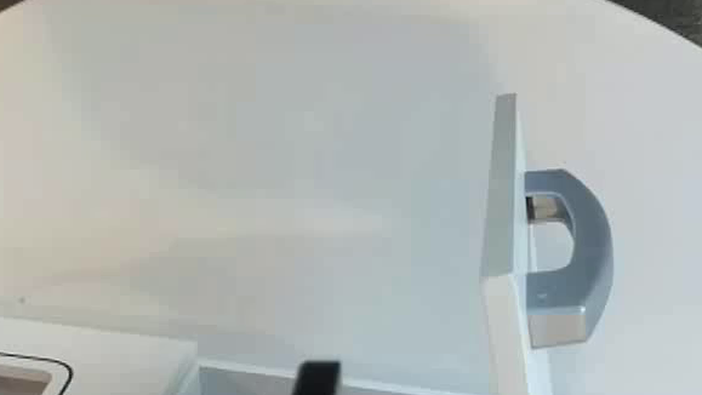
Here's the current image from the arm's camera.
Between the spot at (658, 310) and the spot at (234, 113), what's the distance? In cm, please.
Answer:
Roughly 31.6 cm
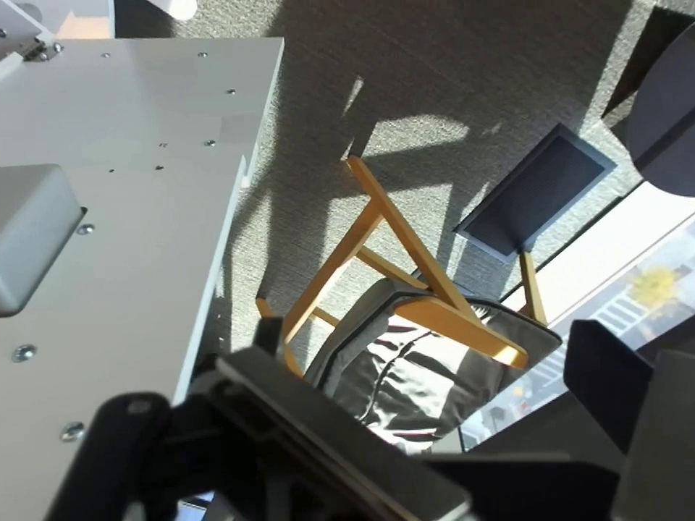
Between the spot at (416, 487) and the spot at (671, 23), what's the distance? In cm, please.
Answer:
Roughly 160.4 cm
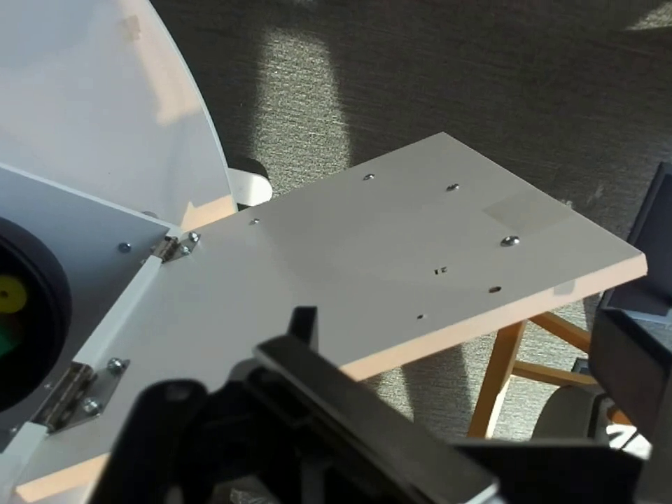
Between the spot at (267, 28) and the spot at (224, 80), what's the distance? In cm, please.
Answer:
Roughly 14.9 cm
